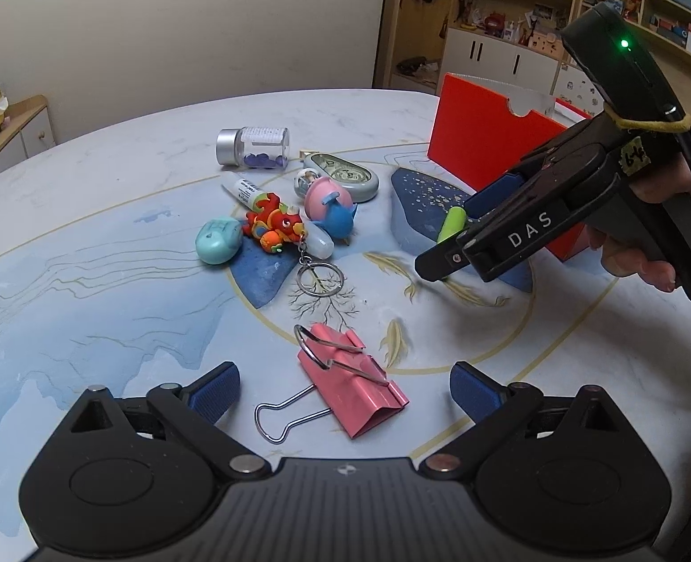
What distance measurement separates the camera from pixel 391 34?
2.432 metres

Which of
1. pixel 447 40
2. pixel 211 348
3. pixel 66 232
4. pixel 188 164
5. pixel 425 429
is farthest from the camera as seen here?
pixel 447 40

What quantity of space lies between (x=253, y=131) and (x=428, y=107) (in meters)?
0.415

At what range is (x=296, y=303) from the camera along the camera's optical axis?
197 millimetres

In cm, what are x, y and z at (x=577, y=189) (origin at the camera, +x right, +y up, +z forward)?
(10.4, 4.2, 11.9)

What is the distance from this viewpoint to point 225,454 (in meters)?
0.063

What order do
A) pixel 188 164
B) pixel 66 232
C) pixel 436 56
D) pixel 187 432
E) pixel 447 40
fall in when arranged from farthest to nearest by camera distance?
pixel 436 56 > pixel 447 40 > pixel 188 164 > pixel 66 232 > pixel 187 432

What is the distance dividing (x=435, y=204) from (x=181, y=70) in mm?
1063

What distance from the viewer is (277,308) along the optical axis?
19.3cm

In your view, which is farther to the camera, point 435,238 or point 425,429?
point 435,238

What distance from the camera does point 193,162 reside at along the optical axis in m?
0.320

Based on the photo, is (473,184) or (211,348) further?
(473,184)

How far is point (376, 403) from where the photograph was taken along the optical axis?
0.132 metres

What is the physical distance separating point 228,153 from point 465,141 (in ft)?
0.795

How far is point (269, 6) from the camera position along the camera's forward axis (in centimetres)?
84.8

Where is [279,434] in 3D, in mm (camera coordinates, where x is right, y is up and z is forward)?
(-30, -70, 140)

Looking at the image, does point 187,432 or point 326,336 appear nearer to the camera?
point 187,432

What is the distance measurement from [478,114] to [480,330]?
0.225 metres

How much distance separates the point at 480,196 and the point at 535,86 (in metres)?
2.111

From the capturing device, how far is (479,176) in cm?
31.7

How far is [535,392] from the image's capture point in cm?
8.7

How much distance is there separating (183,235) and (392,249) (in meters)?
0.159

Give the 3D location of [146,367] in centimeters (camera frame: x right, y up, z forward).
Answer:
(-10.8, -4.6, 15.4)
